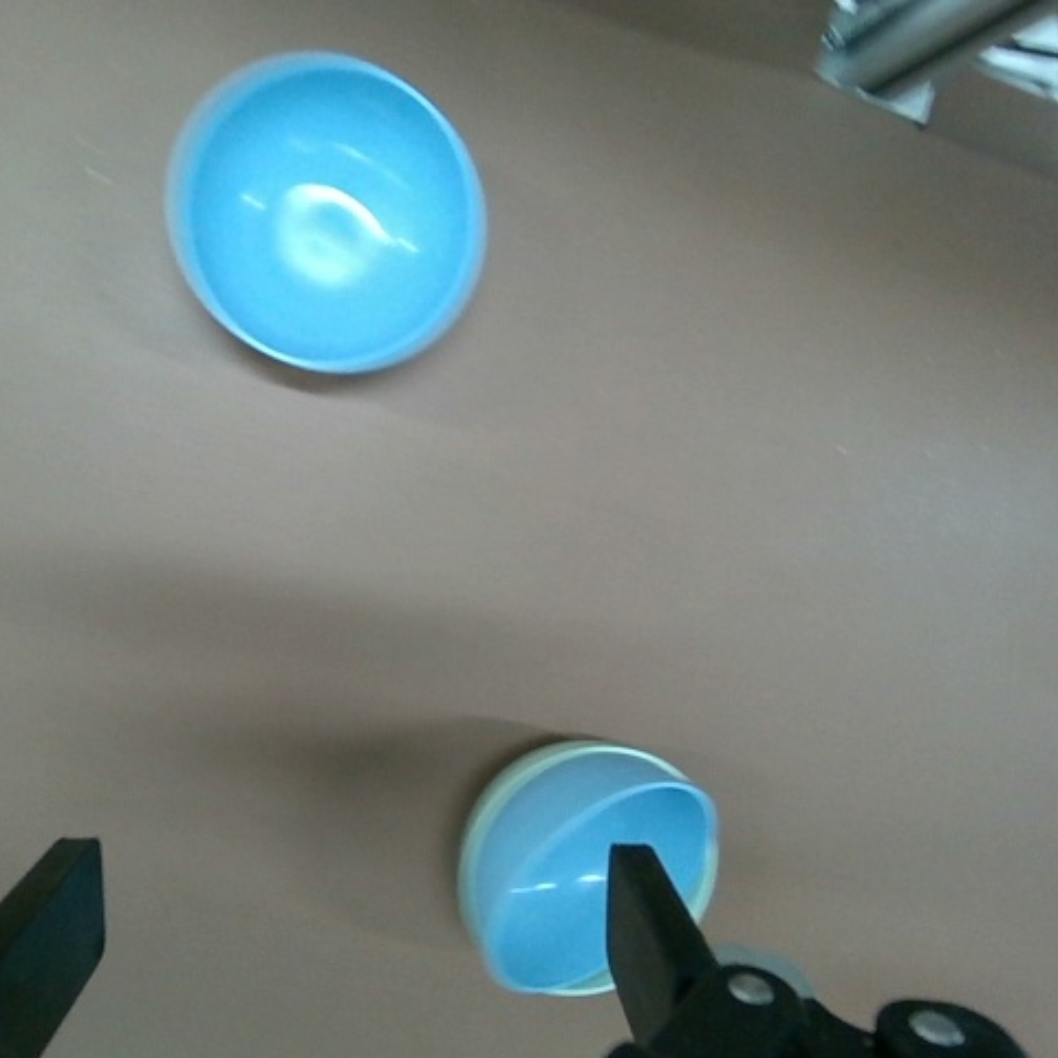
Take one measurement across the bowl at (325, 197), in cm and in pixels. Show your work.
Real size ≈ 14.1 cm
Edge pixels: (166, 212), (483, 212)
Apparent size = 483 - 166 = 317 px
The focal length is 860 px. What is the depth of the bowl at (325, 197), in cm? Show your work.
Distance from the camera = focal length · real size / apparent size = 860 · 14.1 / 317 = 38.3 cm
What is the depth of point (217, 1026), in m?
0.46
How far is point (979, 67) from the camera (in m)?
0.47
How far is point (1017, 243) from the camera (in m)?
0.49
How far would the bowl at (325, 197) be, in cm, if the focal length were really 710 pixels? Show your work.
Distance from the camera = focal length · real size / apparent size = 710 · 14.1 / 317 = 31.6 cm
